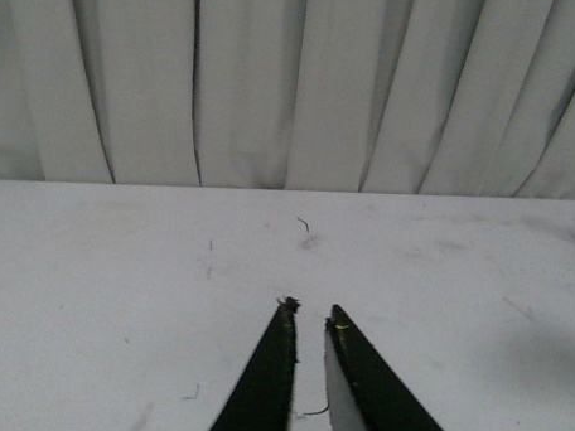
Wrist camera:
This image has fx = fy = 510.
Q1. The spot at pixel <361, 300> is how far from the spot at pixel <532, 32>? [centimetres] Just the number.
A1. 35.4

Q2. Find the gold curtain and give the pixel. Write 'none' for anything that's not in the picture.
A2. none

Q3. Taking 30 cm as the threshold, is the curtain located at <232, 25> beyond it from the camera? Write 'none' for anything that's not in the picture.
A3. yes

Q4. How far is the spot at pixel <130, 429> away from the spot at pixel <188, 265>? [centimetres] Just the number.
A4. 20.9

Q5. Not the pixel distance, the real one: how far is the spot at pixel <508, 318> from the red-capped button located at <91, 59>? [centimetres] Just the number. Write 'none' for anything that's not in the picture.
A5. none

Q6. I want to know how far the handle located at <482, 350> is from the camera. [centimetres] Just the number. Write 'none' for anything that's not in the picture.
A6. none

